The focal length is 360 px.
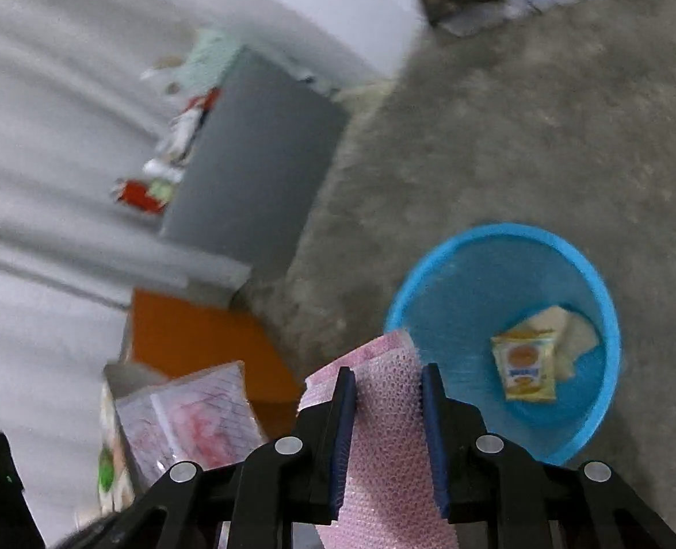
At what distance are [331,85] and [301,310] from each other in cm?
66.5

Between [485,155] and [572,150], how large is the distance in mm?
162

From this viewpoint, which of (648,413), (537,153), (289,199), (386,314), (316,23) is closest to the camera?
(648,413)

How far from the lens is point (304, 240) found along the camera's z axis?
95.0 cm

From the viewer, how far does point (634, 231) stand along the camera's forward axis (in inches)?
13.16

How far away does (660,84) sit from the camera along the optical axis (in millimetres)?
309

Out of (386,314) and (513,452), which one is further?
(386,314)

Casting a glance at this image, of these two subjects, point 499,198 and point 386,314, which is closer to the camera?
point 499,198

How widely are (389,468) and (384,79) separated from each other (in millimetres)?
989

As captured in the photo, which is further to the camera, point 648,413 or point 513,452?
point 648,413

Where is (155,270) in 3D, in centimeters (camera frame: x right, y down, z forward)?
(-59.8, -2.0, 104.0)

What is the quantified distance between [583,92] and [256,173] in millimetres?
774

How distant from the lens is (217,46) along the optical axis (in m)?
0.776

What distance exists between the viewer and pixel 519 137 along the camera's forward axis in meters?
0.508

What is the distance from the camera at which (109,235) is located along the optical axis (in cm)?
91.5

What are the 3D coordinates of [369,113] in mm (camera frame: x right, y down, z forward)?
(71, -434, 881)

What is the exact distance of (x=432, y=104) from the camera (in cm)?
69.5

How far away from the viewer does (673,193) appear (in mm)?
292

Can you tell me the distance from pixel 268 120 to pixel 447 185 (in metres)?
0.527

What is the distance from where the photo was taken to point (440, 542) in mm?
83

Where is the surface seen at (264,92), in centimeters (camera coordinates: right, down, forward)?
(-20.8, -48.0, 83.7)

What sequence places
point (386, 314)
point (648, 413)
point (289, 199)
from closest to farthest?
point (648, 413) < point (386, 314) < point (289, 199)

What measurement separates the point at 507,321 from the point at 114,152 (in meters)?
1.183
